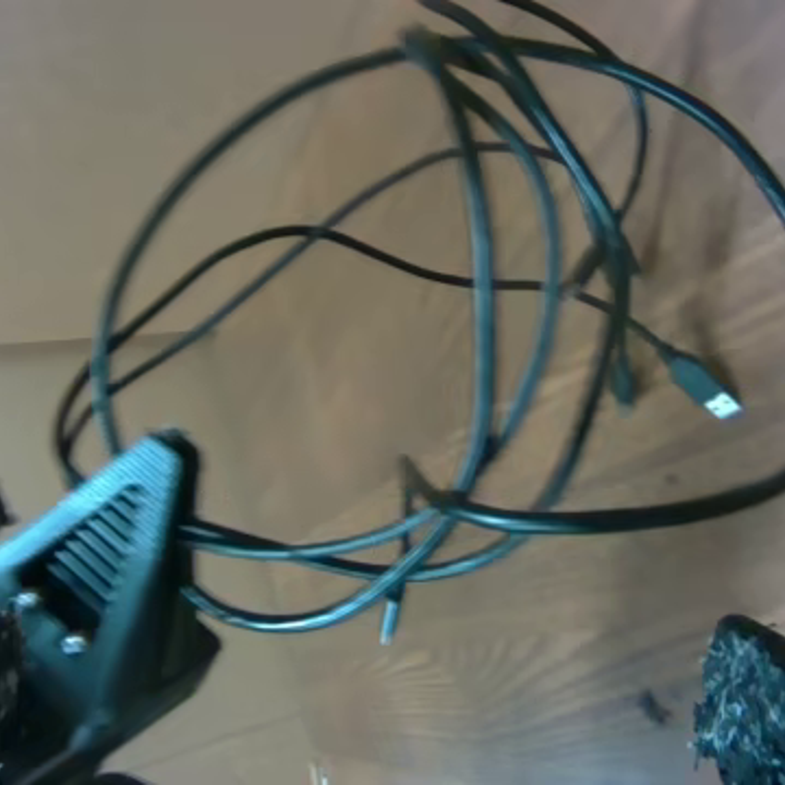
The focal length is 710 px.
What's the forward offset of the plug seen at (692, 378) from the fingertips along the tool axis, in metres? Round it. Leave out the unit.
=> 0.26
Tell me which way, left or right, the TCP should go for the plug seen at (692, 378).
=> right
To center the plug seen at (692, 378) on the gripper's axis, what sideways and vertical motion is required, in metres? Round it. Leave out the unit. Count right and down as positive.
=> [0.16, 0.07]
